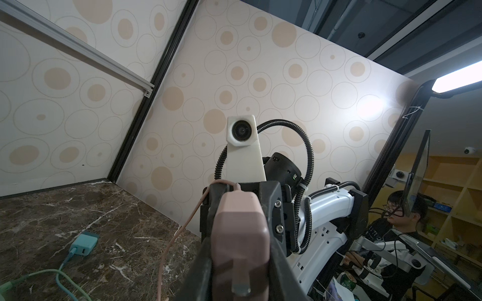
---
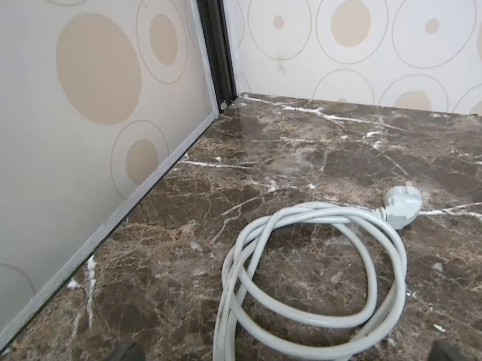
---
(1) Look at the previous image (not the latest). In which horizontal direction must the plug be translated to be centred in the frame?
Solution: right
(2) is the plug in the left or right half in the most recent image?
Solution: right
